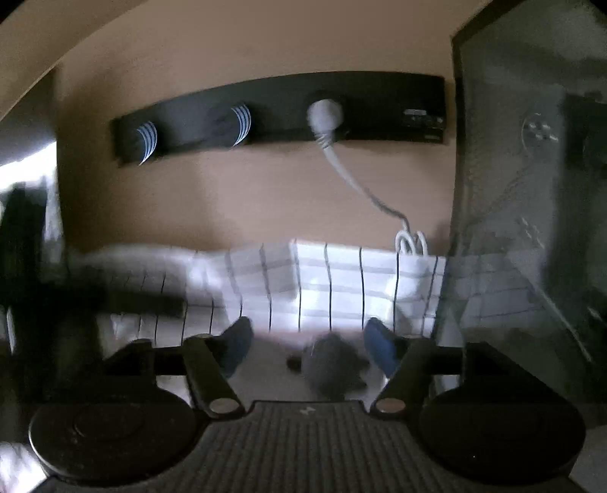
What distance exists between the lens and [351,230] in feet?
1.176

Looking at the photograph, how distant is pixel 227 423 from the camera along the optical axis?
0.050 m

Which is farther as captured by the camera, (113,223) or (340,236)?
(113,223)

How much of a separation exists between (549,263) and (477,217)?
0.324ft

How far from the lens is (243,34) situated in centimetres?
26.3

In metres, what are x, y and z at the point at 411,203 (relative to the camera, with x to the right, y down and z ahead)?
(0.128, -0.068, 0.329)

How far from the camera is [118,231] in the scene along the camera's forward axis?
0.426 meters

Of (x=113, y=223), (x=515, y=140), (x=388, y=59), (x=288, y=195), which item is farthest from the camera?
(x=113, y=223)

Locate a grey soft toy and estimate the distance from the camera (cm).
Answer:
(334, 364), 35.1 cm

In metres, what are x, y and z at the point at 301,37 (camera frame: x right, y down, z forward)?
(-0.007, -0.257, 0.256)

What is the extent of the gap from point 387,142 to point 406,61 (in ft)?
0.341

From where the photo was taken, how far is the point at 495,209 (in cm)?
18.3

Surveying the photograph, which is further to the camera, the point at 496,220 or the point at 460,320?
the point at 460,320

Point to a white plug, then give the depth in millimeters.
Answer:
(326, 114), 247 millimeters

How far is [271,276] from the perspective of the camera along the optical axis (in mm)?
386

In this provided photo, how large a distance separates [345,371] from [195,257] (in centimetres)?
24.8

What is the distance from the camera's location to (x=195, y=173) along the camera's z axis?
1.192 feet

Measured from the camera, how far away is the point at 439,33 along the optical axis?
22.1 centimetres

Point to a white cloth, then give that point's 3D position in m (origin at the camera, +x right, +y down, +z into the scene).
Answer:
(329,284), at (0.029, 0.035, 0.379)

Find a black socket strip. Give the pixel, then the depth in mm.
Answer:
(280, 114), 295 mm

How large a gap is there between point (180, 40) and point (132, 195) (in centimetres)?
25.9
